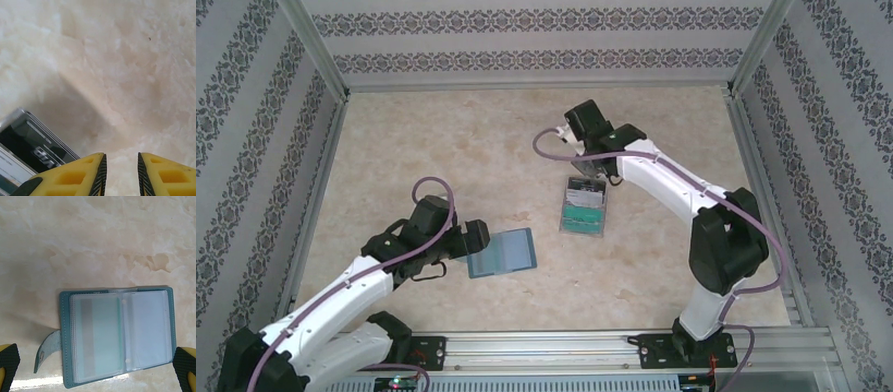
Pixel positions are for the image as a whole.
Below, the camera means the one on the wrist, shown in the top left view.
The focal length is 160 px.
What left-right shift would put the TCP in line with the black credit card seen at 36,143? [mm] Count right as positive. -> -78
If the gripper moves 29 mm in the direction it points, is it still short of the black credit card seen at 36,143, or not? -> yep
